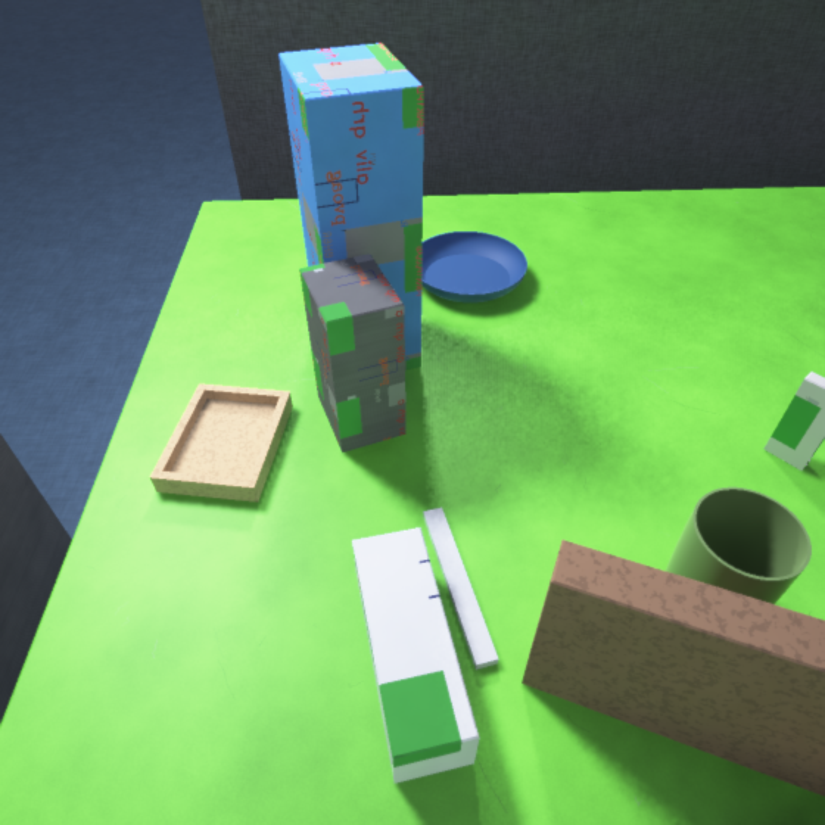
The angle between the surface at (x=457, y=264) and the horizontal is 0 deg.
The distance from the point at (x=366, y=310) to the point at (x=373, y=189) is 3 in.
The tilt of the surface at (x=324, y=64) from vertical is 90 deg.
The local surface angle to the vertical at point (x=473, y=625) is 89 deg.
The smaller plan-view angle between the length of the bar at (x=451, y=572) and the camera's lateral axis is 75 deg.
